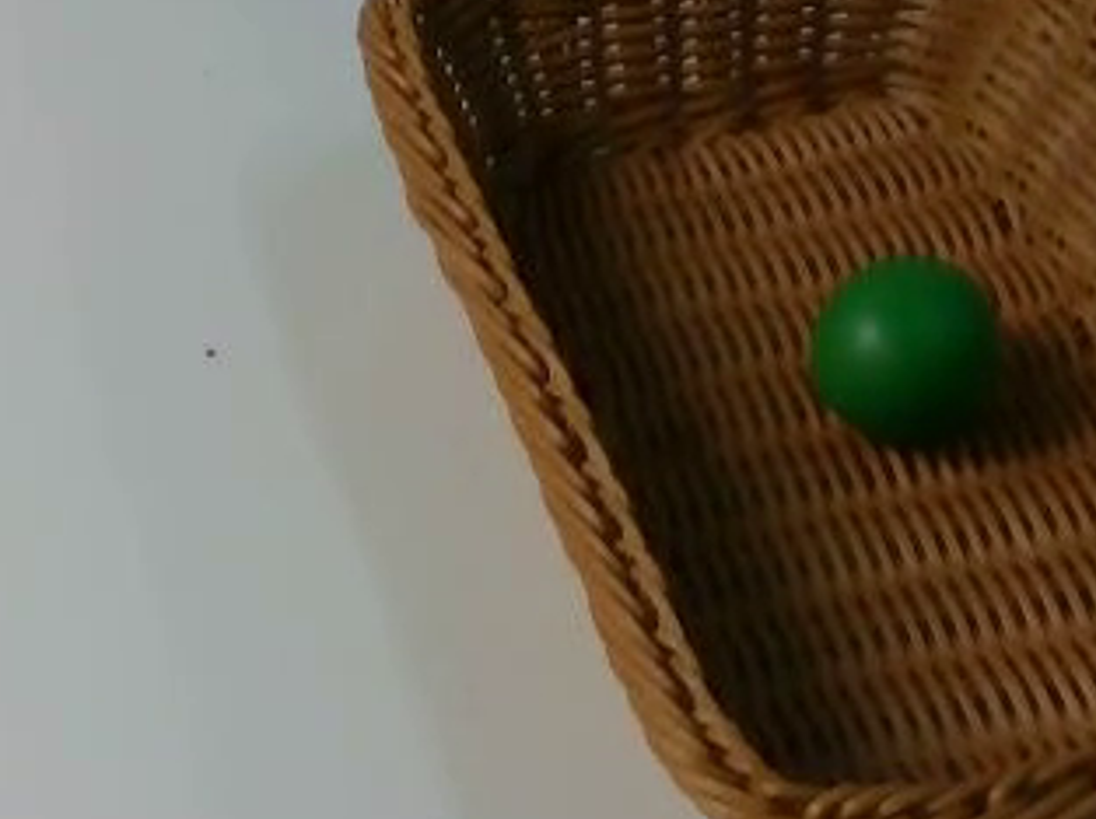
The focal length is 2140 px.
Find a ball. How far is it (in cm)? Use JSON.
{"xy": [905, 348], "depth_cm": 50.2}
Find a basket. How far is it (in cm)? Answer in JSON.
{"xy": [530, 327], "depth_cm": 48.4}
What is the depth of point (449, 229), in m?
0.508
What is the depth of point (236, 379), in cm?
56.0
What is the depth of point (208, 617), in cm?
50.9
